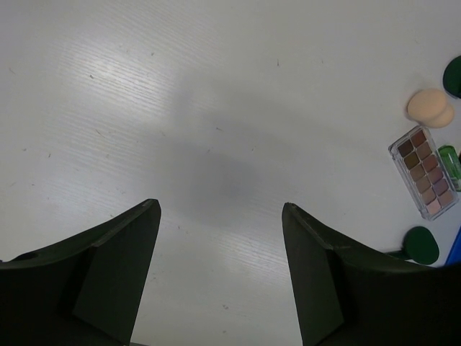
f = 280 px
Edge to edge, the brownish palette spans five centimetres.
